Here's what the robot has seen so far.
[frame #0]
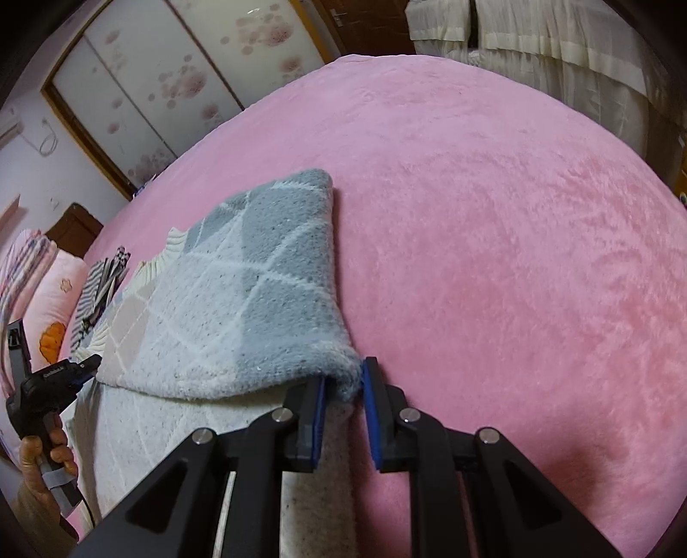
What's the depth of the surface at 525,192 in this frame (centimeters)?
12.7 centimeters.

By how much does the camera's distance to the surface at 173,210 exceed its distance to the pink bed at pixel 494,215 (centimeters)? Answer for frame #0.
30.5 centimeters.

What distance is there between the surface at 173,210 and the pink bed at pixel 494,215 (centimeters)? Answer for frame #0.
54.6 centimeters.

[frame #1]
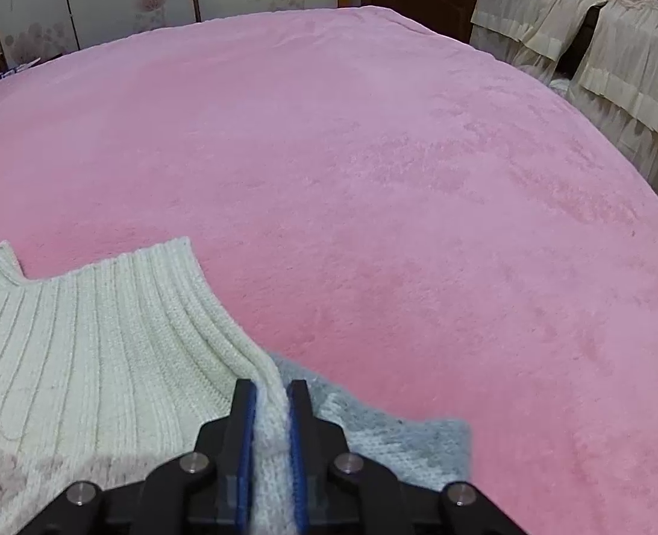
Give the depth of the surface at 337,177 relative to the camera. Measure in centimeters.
21.7 centimeters.

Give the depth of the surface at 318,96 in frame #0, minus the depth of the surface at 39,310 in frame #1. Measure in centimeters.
31.0 centimeters.

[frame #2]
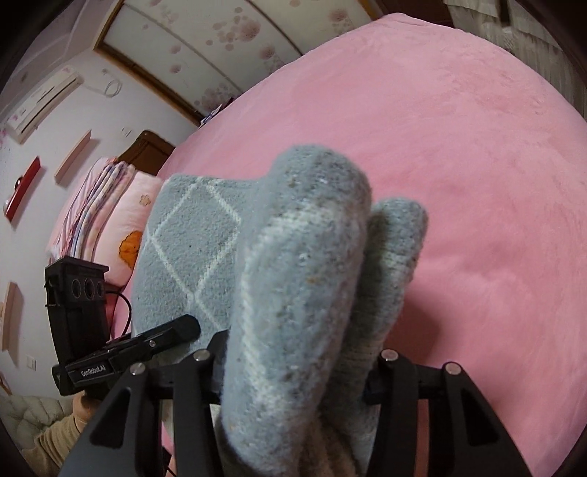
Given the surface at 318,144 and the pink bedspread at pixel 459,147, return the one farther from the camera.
The surface at 318,144.

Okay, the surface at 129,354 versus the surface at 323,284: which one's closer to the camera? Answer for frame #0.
The surface at 323,284.

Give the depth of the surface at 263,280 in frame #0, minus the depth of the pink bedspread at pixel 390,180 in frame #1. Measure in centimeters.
-6.7 centimeters.

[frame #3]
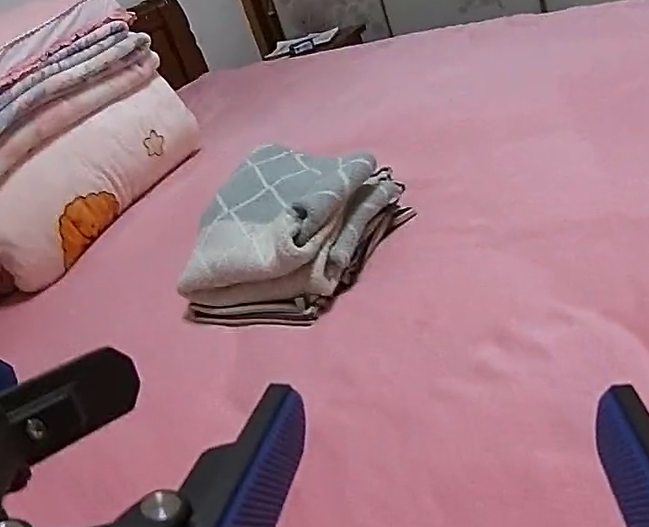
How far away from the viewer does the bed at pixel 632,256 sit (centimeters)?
50.9 centimeters.

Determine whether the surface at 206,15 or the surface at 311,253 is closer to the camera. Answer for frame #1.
The surface at 311,253.

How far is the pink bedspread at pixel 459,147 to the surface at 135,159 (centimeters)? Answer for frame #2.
208.5 centimeters.

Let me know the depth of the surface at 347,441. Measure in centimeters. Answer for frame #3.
47.7 centimeters.

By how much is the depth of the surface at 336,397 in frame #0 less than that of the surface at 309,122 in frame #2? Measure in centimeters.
30.5 centimeters.

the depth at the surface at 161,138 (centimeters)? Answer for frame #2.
161.5 centimeters.

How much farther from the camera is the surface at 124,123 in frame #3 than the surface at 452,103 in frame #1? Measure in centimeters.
89.6 centimeters.

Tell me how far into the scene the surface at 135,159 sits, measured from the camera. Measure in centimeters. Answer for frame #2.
142.5 centimeters.

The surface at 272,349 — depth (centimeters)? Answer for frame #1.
13.2 centimeters.

